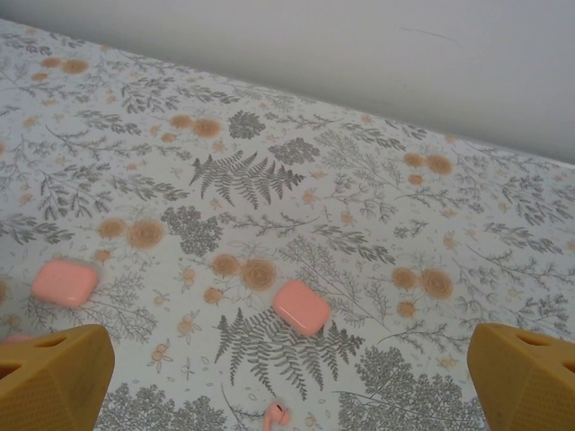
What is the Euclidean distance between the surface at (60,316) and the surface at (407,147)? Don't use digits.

Fifty-one centimetres

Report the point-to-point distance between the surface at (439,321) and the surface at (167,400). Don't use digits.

Thirty centimetres

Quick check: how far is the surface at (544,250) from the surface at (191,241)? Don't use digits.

Forty-seven centimetres

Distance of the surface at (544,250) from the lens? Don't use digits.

Forty-seven centimetres

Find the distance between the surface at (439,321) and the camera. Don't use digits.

Forty centimetres

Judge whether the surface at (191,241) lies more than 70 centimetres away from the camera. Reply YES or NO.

NO

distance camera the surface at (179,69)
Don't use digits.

Sixty-one centimetres

